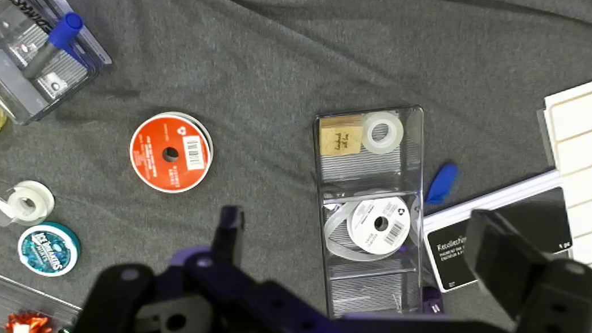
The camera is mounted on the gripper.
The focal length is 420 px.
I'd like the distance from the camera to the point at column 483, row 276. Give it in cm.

It's about 15.1 centimetres away.

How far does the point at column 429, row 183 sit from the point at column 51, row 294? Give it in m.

Best guess: 0.559 metres.

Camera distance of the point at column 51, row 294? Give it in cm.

Estimated at 59.1 centimetres.

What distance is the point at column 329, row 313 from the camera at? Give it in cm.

That's 62.2 centimetres.

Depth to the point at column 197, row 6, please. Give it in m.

The camera is 0.480 metres from the point at column 197, row 6.

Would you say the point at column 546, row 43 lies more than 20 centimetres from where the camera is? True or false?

true

